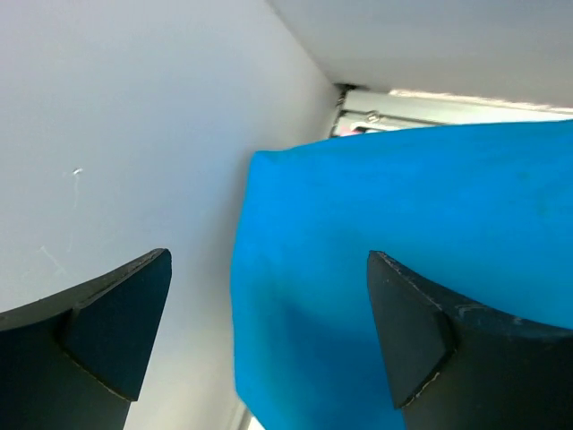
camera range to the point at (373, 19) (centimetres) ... 24.8
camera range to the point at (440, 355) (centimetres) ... 8.0
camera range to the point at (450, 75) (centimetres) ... 28.1
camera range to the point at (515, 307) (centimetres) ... 17.5
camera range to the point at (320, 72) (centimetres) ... 35.8
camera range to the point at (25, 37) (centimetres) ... 16.1
